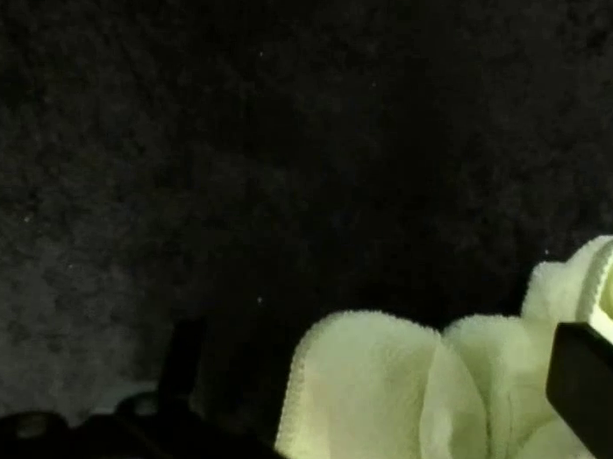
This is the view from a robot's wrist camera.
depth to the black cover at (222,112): 8.0in.
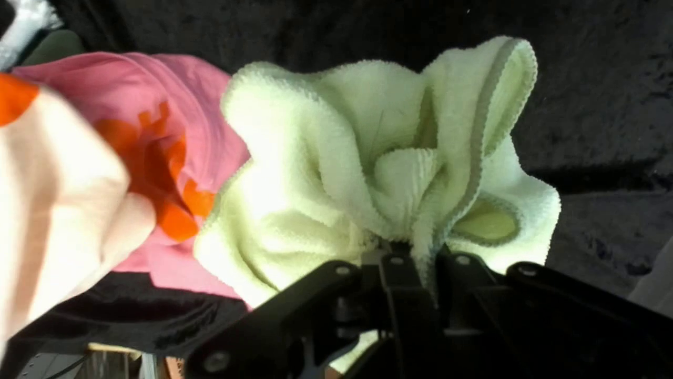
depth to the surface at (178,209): 10.3in.
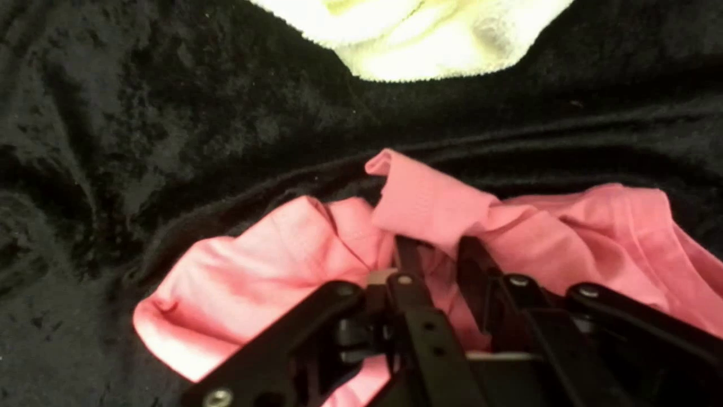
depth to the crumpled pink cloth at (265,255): 6.8in.
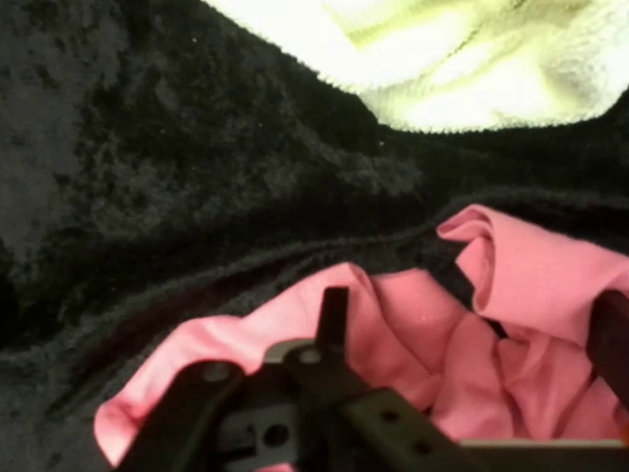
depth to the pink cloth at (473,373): 6.6in.
